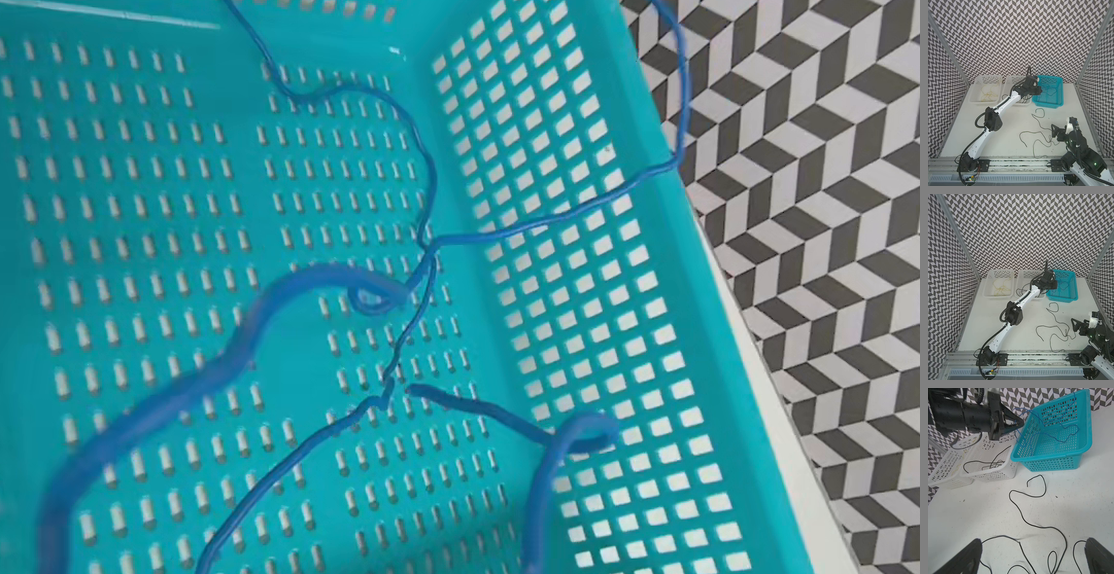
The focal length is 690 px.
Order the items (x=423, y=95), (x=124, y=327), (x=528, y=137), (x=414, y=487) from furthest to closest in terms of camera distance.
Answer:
(x=423, y=95)
(x=528, y=137)
(x=414, y=487)
(x=124, y=327)

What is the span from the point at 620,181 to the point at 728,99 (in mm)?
254

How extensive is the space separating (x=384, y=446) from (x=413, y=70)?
0.200 meters

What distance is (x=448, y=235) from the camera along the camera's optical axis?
14.15 inches

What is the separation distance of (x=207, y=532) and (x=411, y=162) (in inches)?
7.92

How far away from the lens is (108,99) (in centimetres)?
28.7

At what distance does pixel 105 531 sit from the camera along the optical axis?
228 mm

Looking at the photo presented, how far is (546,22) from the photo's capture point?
337 millimetres

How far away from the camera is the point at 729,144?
1.730 feet

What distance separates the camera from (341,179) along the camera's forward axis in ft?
1.110

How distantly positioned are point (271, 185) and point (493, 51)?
13.1cm

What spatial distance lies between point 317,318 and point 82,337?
0.308ft

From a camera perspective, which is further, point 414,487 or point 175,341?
point 414,487

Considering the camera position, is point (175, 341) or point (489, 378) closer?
point (175, 341)

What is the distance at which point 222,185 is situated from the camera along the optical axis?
30.1cm

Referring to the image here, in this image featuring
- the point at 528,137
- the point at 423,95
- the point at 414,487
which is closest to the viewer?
the point at 414,487

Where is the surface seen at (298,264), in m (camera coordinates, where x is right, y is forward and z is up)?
(-0.070, 0.306, 0.008)

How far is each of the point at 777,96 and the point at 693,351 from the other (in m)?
0.281

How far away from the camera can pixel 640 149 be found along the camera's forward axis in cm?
30.5

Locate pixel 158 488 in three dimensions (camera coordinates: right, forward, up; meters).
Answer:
(-0.108, 0.243, -0.069)

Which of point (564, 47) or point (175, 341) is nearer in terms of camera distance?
point (175, 341)

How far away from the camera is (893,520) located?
1.627 ft

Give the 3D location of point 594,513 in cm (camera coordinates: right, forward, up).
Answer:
(6.4, 32.3, -10.2)
